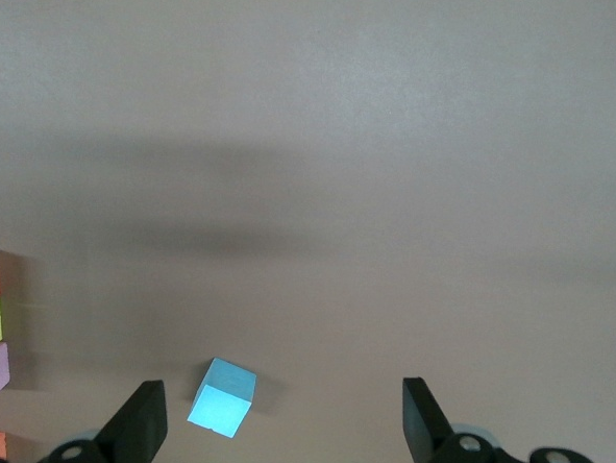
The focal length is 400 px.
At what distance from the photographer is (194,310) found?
512mm

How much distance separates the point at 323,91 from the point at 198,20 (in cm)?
14.9

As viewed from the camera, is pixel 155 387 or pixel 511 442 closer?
pixel 155 387

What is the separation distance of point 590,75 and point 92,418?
75.9 cm

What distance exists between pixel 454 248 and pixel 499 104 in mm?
172

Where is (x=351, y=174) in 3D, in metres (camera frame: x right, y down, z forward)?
(0.051, -0.066, 0.468)

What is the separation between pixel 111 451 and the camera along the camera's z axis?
0.112m

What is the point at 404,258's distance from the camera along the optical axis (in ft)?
1.627

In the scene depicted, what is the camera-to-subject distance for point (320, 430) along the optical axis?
0.565 m

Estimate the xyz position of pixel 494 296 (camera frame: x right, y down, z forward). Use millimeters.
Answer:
(239, 84, 512)

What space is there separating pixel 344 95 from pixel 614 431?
0.610m

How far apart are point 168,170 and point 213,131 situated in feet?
0.226

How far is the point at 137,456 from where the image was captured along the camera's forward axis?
0.125m

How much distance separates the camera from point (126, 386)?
1.778 feet

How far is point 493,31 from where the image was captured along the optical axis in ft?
1.406

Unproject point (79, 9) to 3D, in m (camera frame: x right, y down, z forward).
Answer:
(-0.236, -0.229, 0.419)

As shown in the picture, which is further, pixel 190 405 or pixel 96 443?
pixel 190 405

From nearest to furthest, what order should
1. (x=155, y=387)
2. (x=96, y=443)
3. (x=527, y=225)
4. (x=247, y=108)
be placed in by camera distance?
(x=96, y=443) < (x=155, y=387) < (x=247, y=108) < (x=527, y=225)

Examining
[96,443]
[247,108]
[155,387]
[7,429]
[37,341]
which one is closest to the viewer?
[96,443]

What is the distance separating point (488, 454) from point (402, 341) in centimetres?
44.5

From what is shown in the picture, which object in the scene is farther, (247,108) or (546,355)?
(546,355)

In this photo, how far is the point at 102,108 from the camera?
0.445 meters

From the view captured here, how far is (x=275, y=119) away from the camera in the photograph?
0.450 meters
